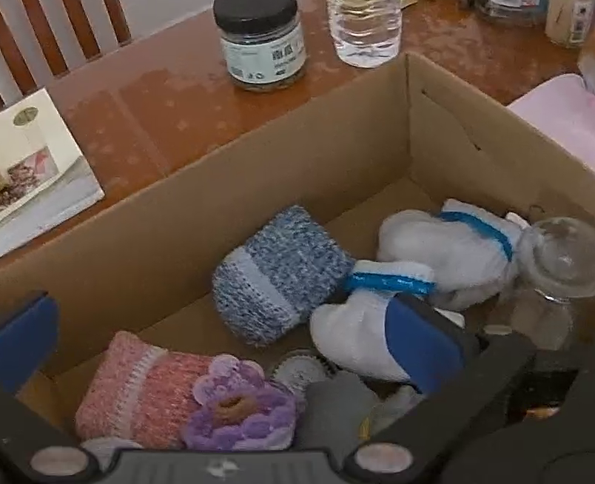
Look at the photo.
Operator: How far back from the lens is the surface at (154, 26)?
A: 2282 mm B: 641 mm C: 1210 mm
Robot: C
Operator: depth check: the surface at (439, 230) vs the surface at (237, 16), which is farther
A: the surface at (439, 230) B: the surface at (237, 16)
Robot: B
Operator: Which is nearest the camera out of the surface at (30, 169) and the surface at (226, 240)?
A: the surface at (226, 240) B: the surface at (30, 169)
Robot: A
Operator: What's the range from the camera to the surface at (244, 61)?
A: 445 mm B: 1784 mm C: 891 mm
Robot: A
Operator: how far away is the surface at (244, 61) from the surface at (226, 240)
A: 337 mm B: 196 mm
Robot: B
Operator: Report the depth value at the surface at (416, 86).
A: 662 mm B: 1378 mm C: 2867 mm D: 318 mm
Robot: D
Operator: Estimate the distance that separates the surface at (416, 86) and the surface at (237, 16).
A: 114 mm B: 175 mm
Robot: B
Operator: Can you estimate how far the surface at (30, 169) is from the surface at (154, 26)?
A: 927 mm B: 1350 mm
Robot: A
